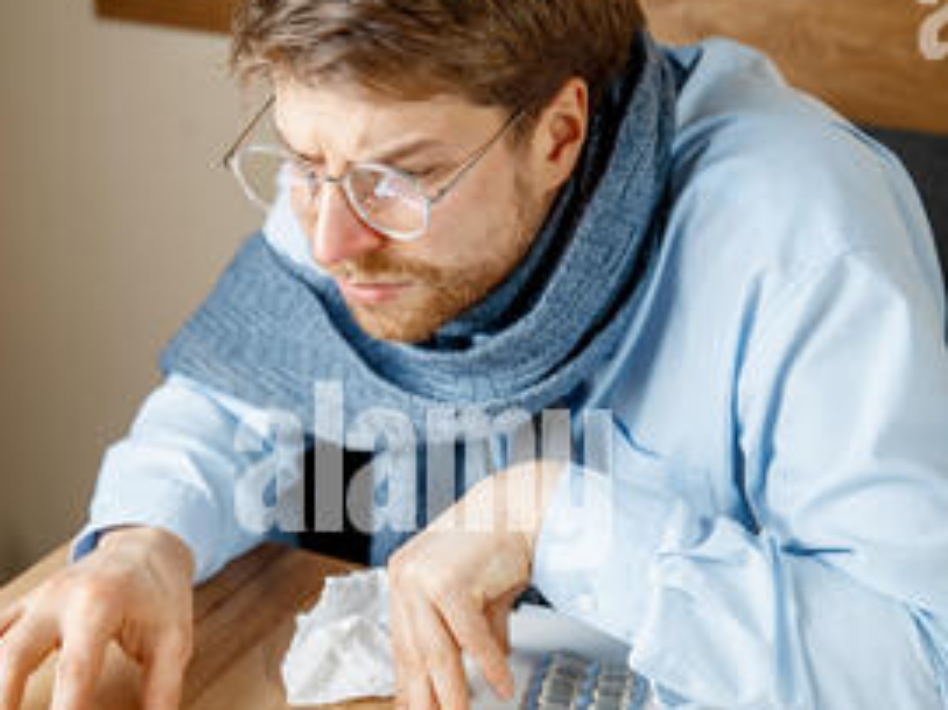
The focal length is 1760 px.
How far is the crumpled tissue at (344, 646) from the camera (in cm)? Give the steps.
Edge pixels: (337, 574), (337, 705)
Real span ~ 9.3 cm
Apparent span = 705 - 574 = 131 px
Depth = focal length * real span / apparent span = 1760 * 9.3 / 131 = 124.9 cm
